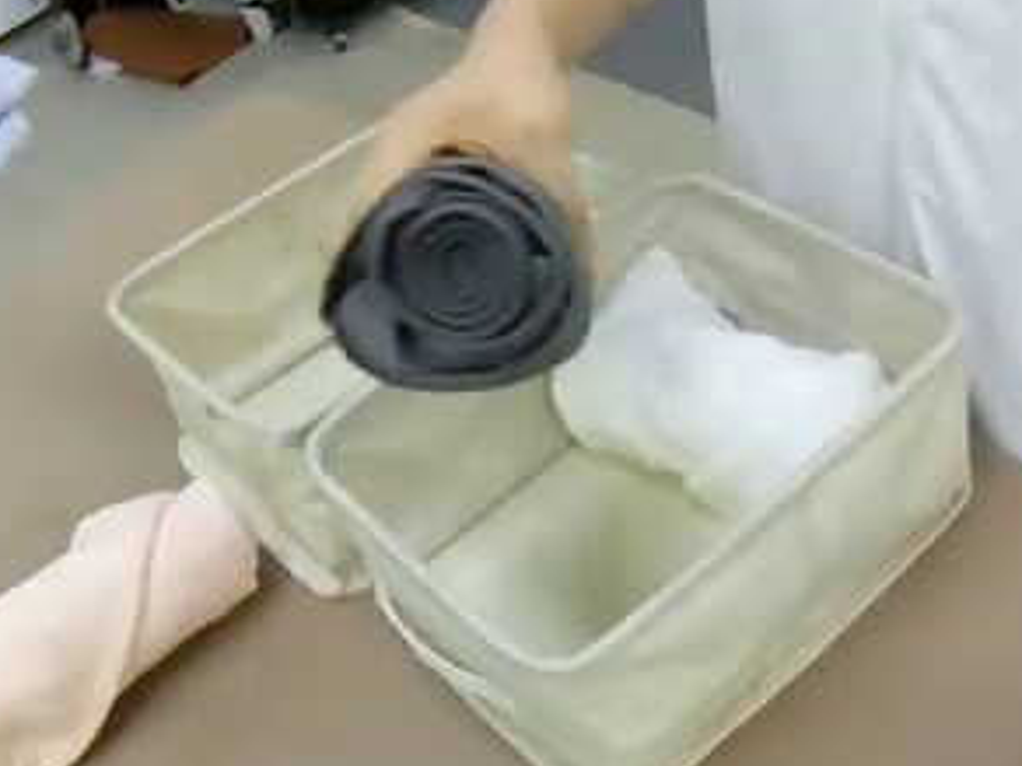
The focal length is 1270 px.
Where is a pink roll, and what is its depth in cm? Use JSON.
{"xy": [5, 708], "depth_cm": 66.9}
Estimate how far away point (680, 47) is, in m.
2.638
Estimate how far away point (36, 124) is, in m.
3.363
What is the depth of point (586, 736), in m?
0.551
